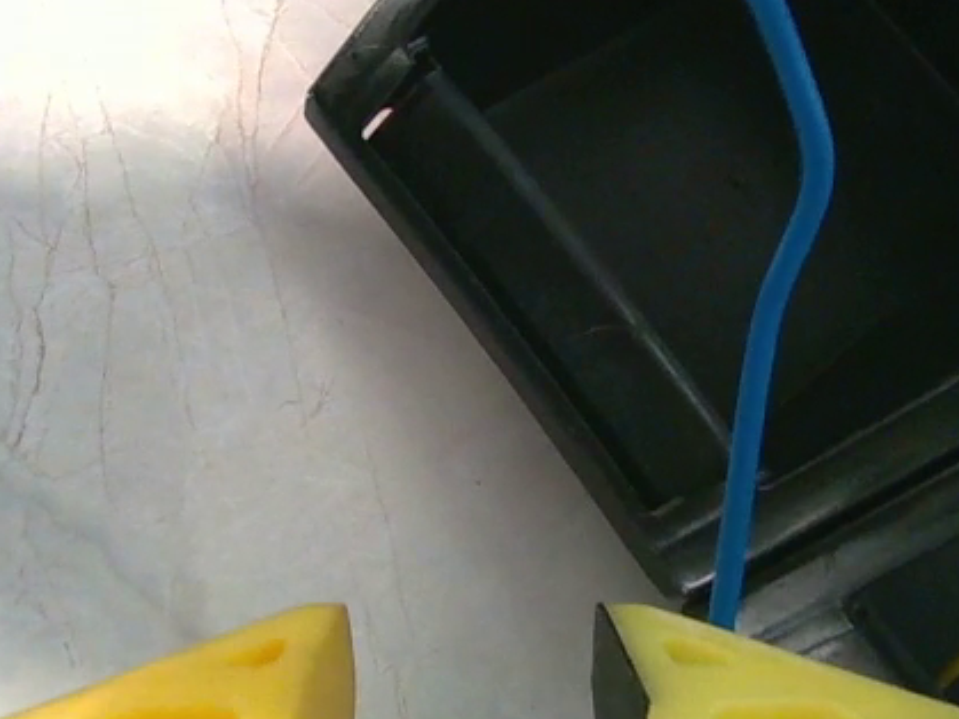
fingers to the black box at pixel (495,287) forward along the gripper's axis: 8 cm
